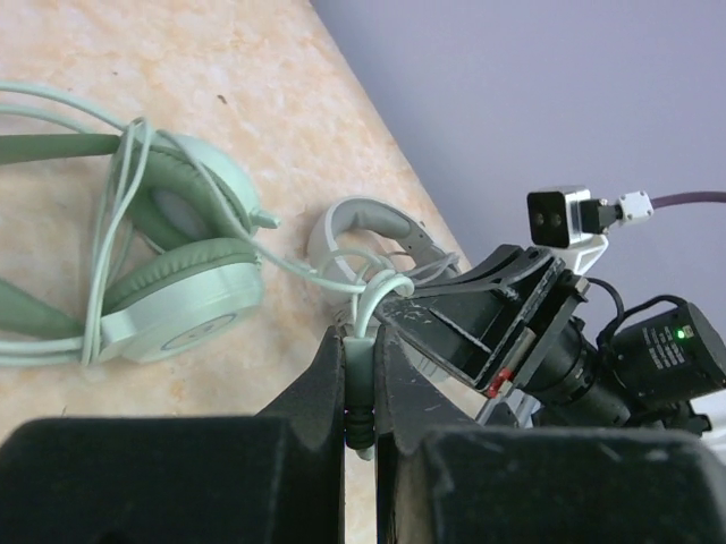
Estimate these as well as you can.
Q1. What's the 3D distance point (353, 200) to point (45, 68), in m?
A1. 0.289

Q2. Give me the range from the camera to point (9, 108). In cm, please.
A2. 34.2

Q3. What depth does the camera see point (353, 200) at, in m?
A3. 0.522

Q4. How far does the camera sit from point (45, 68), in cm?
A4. 37.9

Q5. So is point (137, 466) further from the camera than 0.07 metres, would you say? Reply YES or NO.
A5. NO.

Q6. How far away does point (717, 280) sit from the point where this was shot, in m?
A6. 0.652

